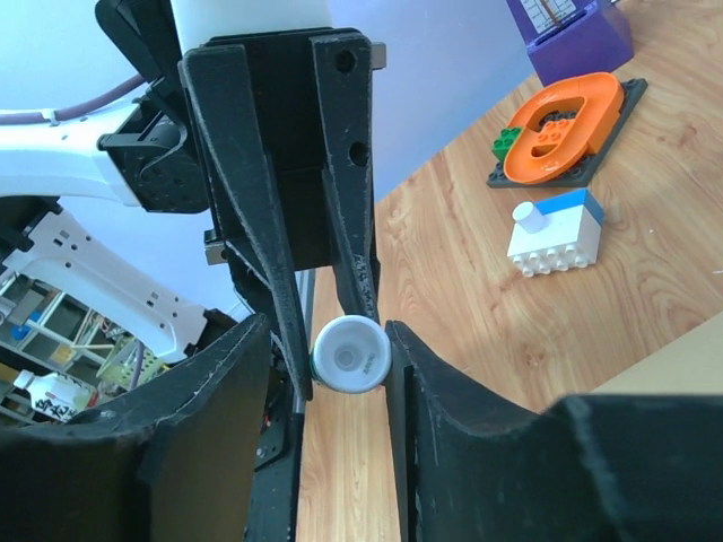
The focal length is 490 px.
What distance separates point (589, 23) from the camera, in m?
0.505 meters
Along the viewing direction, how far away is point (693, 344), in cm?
30.7 centimeters
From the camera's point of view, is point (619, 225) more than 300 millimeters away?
yep
